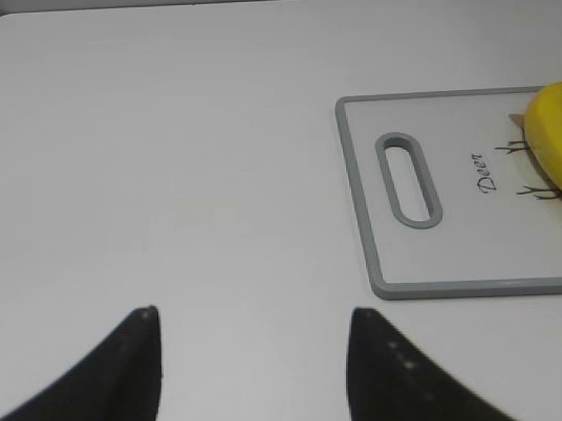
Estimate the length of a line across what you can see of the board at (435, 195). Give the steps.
Actual size ≈ 16.5 cm
Edge pixels: (353, 200), (556, 190)
Size in the image = √((556 - 353)² + (200 - 190)²) = 203 px
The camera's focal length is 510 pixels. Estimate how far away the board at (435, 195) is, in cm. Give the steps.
Distance from the camera = focal length × actual size / size in the image = 510 × 16.5 / 203 = 41.5 cm
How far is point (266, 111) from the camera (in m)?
0.518
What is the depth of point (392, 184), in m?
0.441
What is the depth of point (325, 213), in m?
0.432
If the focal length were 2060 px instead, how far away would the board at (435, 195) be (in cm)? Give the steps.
Distance from the camera = focal length × actual size / size in the image = 2060 × 16.5 / 203 = 167.4 cm
